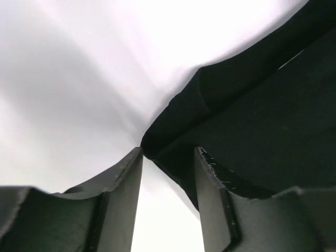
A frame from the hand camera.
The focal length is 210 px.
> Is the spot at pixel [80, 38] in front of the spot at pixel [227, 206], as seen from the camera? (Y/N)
N.
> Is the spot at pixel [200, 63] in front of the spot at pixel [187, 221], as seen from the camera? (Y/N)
Y.
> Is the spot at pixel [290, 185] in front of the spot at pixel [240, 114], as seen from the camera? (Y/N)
N.
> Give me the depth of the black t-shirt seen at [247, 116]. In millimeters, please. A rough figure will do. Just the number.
149
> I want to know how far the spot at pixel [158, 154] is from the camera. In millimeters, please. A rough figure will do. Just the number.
152
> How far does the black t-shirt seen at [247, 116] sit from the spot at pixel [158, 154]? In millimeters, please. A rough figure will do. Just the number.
70
